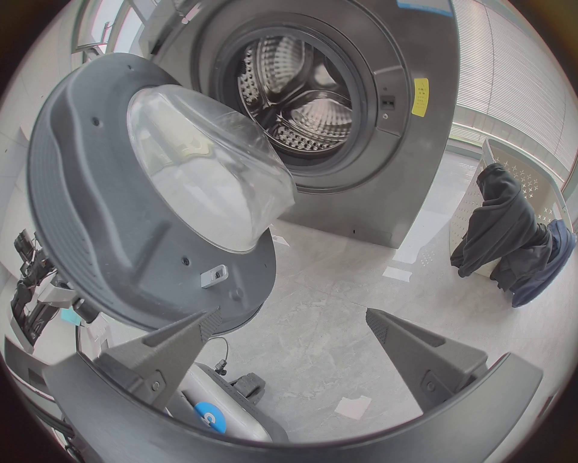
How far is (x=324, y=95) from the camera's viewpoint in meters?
0.408

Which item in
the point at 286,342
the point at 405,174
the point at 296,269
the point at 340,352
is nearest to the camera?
the point at 405,174

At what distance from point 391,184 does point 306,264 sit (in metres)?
0.406

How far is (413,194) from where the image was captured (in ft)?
0.890

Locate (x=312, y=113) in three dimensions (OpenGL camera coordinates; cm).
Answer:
(8.3, 43.2, -48.5)

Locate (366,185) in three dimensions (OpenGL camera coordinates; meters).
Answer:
(0.172, 0.103, -0.320)

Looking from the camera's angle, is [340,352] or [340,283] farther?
[340,283]

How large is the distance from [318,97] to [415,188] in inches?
17.07

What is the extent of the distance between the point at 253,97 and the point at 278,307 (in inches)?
30.70

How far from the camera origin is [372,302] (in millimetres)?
442

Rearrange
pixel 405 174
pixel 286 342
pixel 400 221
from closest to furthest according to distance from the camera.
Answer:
pixel 405 174
pixel 400 221
pixel 286 342

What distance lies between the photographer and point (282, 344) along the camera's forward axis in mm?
464

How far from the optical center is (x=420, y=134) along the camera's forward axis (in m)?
0.170

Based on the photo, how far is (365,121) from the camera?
0.207 m

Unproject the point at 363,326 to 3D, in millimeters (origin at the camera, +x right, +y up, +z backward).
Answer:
(229, -296, -415)

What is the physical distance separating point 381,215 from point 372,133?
0.750ft

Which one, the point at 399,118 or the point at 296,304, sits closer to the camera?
the point at 399,118

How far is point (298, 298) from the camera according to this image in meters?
0.534

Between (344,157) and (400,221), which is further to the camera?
(400,221)

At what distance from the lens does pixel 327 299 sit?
499mm

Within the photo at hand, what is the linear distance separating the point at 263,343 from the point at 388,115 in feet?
2.280

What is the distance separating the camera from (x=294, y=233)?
0.678 meters

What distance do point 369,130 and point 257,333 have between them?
66.8 centimetres
